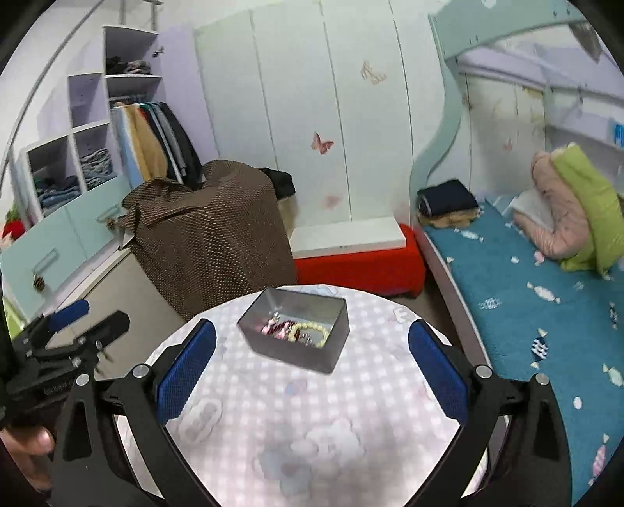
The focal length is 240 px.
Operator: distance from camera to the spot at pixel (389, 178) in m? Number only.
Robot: 1.320
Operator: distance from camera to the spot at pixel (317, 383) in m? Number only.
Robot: 0.302
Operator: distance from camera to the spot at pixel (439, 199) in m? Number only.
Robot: 1.106
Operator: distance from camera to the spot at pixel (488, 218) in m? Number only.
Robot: 1.104
